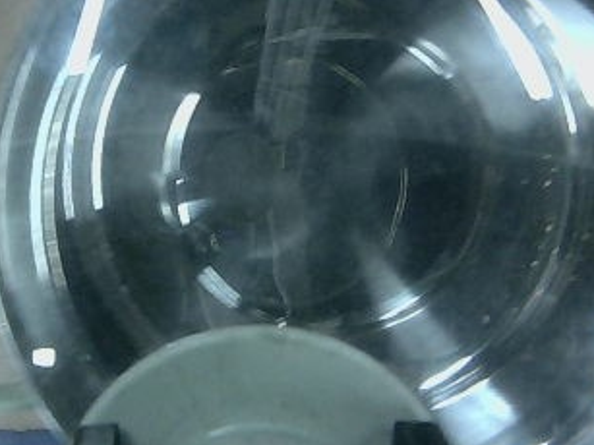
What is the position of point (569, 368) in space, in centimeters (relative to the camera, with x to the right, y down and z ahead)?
(7.9, 4.2, 27.8)

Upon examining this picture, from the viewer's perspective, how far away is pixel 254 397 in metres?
0.155

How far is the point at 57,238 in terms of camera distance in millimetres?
271

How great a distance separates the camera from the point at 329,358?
16.3 centimetres

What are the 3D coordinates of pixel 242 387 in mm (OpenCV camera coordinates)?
(-9, 28, 156)

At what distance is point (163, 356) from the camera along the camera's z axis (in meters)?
0.162

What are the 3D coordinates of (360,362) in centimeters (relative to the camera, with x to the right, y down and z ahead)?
(1.1, 2.5, 16.3)

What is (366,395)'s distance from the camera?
0.520 ft

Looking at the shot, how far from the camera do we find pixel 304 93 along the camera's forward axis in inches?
10.80

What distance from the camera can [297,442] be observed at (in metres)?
0.146

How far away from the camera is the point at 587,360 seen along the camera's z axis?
10.79 inches

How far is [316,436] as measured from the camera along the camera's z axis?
0.150m
